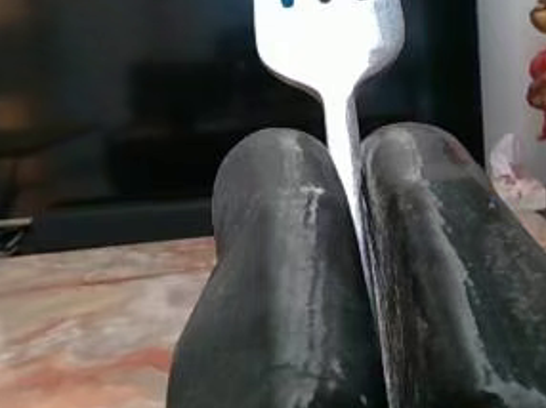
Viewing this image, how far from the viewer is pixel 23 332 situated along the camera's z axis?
72.2 cm

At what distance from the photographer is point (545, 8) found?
1.424 m

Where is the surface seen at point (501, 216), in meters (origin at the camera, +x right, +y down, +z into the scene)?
(0.022, 0.001, 0.075)

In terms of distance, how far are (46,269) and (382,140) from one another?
0.878m

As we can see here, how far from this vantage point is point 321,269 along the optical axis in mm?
67

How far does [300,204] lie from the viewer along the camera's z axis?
0.252 ft

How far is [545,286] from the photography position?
0.218ft

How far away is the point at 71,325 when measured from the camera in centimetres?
73.0

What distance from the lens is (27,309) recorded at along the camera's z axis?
2.591ft

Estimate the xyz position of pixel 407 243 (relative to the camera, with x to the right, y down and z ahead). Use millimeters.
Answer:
(13, 4, 73)

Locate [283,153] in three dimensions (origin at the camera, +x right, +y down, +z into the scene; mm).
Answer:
(1, -6, 89)

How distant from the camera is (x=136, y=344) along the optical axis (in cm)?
66.3

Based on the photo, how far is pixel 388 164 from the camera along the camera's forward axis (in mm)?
86
